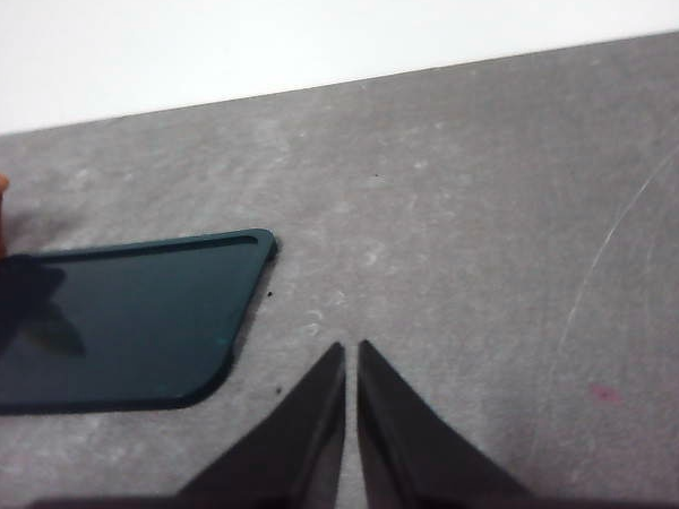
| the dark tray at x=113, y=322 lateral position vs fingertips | left: 0.159 meters |
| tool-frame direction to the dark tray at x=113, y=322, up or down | down |
